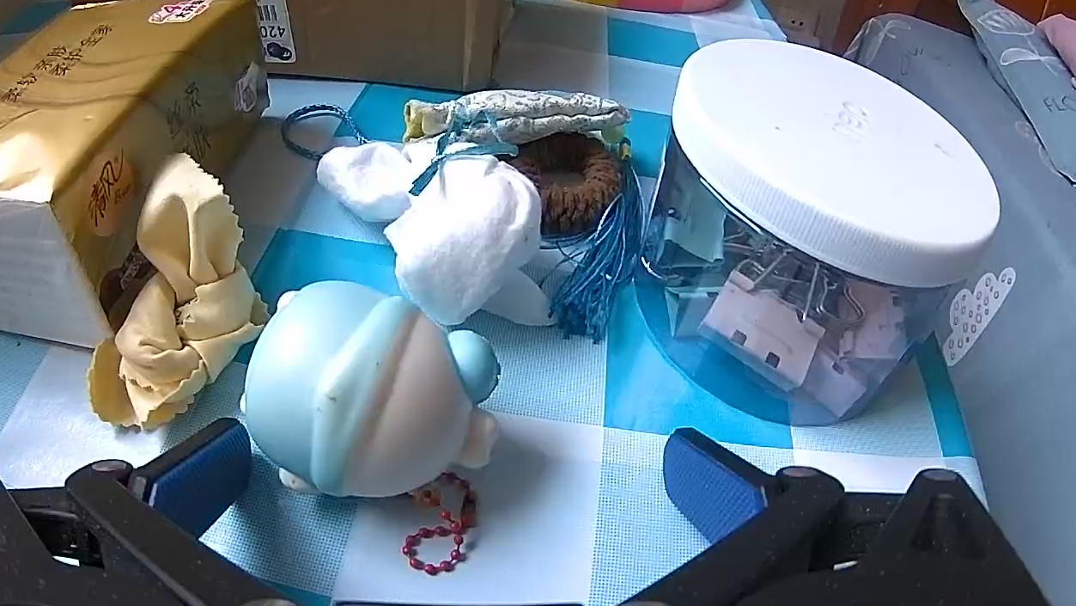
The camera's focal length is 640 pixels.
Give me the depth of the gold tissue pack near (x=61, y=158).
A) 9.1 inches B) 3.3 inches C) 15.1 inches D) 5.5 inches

D)

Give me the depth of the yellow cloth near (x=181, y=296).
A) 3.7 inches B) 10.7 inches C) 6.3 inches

C)

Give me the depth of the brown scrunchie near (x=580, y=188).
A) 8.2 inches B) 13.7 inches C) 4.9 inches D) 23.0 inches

A)

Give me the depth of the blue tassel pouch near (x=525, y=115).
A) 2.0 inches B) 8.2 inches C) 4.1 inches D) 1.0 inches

B)

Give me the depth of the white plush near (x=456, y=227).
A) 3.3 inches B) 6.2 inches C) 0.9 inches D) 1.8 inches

B)

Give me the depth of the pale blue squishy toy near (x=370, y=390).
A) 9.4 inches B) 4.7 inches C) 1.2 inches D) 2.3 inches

B)

